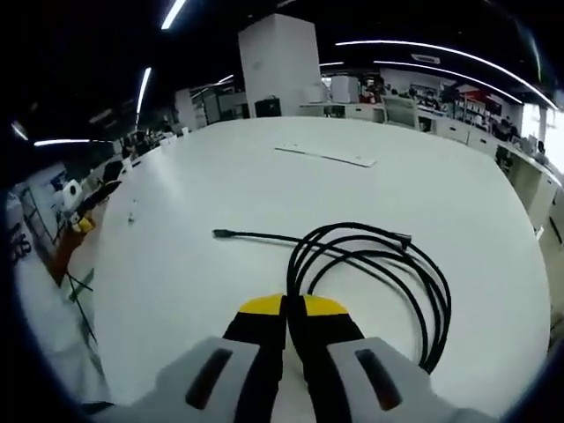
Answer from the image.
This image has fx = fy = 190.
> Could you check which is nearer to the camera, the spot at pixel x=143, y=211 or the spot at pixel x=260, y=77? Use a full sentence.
Out of the spot at pixel x=143, y=211 and the spot at pixel x=260, y=77, closest to the camera is the spot at pixel x=143, y=211.
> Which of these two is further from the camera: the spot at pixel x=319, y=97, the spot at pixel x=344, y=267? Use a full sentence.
Comparing the spot at pixel x=344, y=267 and the spot at pixel x=319, y=97, the more distant object is the spot at pixel x=319, y=97.
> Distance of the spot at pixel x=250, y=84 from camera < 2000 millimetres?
No.
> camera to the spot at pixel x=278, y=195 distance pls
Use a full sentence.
Judging by eye, the spot at pixel x=278, y=195 is 318 millimetres from the camera.
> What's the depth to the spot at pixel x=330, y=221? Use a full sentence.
Measured from the camera, the spot at pixel x=330, y=221 is 247 millimetres away.
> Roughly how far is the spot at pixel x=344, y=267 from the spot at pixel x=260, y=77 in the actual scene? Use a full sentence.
The vector from the spot at pixel x=344, y=267 to the spot at pixel x=260, y=77 has a length of 3627 millimetres.
